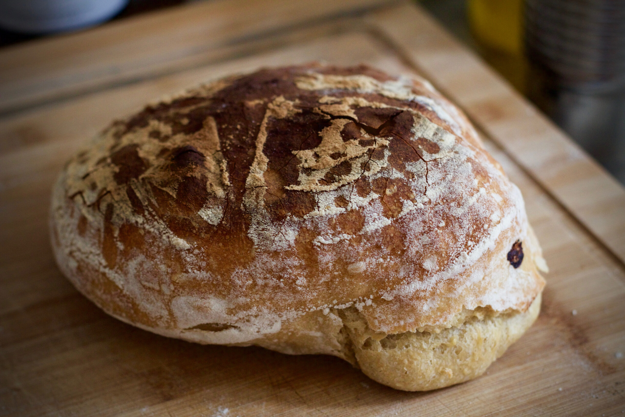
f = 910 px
Prompt: Find the depth of the round artisan bread loaf located at 306,226.
Response: Around 16.9 inches.

Prompt: Give me the depth of the spot at pixel 414,311.
Response: Around 17.0 inches.

Prompt: How far would I have to move to get from the round artisan bread loaf located at 306,226 to the spot at pixel 278,87 in a straight line?
Response: Around 3.8 inches.

Prompt: please estimate depth for the spot at pixel 278,87
Response: Around 19.3 inches.

